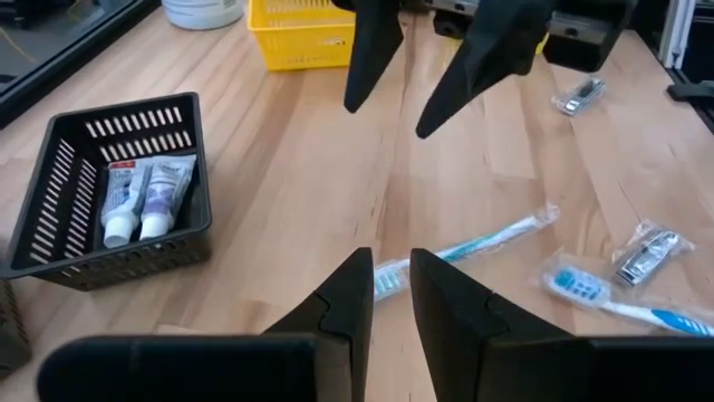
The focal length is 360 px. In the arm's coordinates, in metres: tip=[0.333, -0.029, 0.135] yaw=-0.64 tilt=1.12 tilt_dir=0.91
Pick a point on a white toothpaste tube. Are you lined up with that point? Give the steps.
White toothpaste tube: at (172, 168)
Going straight down, the gripper lands: below the picture
Gap right in the picture ≈ -0.167 m
Gap up in the picture ≈ 0.175 m
Picture right, in the arm's axes = (cos(yaw), sin(yaw)) = (cos(-0.64), sin(-0.64)) = (0.802, -0.597)
Picture up, in the arm's axes = (-sin(yaw), cos(yaw)) = (0.597, 0.802)
Move = gap right × picture right + gap up × picture up = -0.167 × (0.802, -0.597) + 0.175 × (0.597, 0.802) = (-0.029, 0.240) m
Goal = tip + move = (0.333, -0.029) + (-0.029, 0.240) = (0.304, 0.211) m
Distance to move = √((-0.029)² + 0.240²) = 0.242 m
Lined up (within 0.02 m)? 0.242 ≥ 0.02, so no
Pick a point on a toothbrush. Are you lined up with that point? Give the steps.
Toothbrush: at (571, 284)
Going straight down, the gripper lands: below the picture
Gap right in the picture ≈ 0.140 m
Gap up in the picture ≈ 0.071 m
Picture right, in the arm's axes = (cos(yaw), sin(yaw)) = (cos(-0.64), sin(-0.64)) = (0.802, -0.597)
Picture up, in the arm's axes = (-sin(yaw), cos(yaw)) = (0.597, 0.802)
Move = gap right × picture right + gap up × picture up = 0.140 × (0.802, -0.597) + 0.071 × (0.597, 0.802) = (0.155, -0.027) m
Goal = tip + move = (0.333, -0.029) + (0.155, -0.027) = (0.488, -0.056) m
Distance to move = √(0.155² + (-0.027)²) = 0.157 m
Lined up (within 0.02 m)? 0.157 ≥ 0.02, so no
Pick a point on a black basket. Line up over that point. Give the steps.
Black basket: at (142, 128)
Going straight down, the gripper lands: below the picture
Gap right in the picture ≈ -0.197 m
Gap up in the picture ≈ 0.203 m
Picture right, in the arm's axes = (cos(yaw), sin(yaw)) = (cos(-0.64), sin(-0.64)) = (0.802, -0.597)
Picture up, in the arm's axes = (-sin(yaw), cos(yaw)) = (0.597, 0.802)
Move = gap right × picture right + gap up × picture up = -0.197 × (0.802, -0.597) + 0.203 × (0.597, 0.802) = (-0.037, 0.280) m
Goal = tip + move = (0.333, -0.029) + (-0.037, 0.280) = (0.296, 0.251) m
Distance to move = √((-0.037)² + 0.280²) = 0.282 m
Lined up to begin with (within 0.02 m)? 0.282 ≥ 0.02, so no
